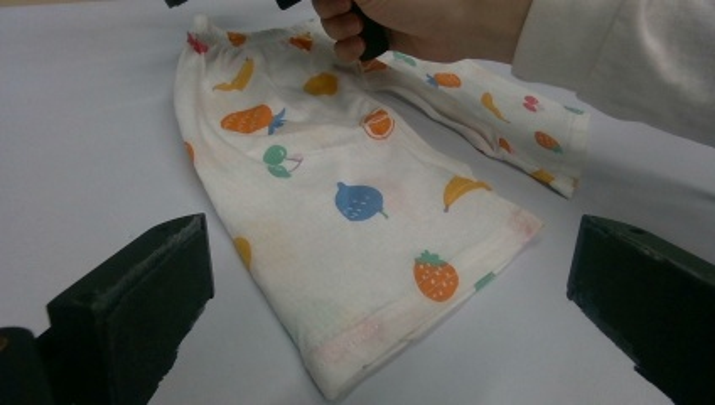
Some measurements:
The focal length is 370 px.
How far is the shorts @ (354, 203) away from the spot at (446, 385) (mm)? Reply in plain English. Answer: The shorts @ (354, 203) and the spot at (446, 385) are 99 millimetres apart.
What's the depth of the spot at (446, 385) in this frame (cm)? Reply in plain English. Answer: From the lens, the spot at (446, 385) is about 14.4 centimetres away.
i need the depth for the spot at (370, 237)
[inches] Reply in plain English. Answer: From where the picture was taken, the spot at (370, 237) is about 7.4 inches away.
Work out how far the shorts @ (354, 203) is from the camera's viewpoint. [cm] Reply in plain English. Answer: The distance from the camera to the shorts @ (354, 203) is 20.2 centimetres.
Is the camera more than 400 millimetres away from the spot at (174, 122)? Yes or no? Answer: No.
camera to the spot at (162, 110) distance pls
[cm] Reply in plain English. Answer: From the lens, the spot at (162, 110) is about 22.7 centimetres away.
